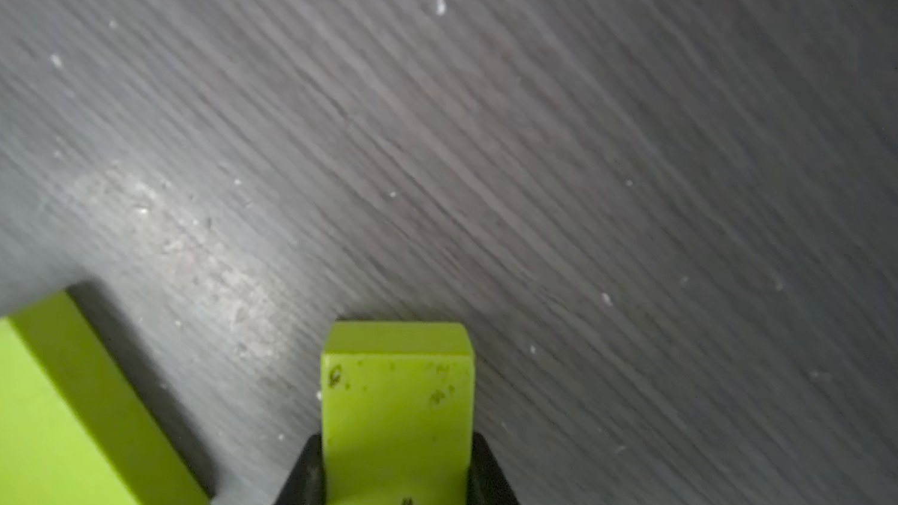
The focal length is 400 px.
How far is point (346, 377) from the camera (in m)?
0.08
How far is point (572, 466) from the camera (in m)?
0.09
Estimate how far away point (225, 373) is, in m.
0.09
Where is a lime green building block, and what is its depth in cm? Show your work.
Location: (398, 390)
Opposite edges: (322, 450), (471, 450)
Size in the image = 471 - 322 = 149 px
Real size ≈ 2.9 cm
Depth = focal length * real size / size in the image = 400 * 2.9 / 149 = 7.8 cm
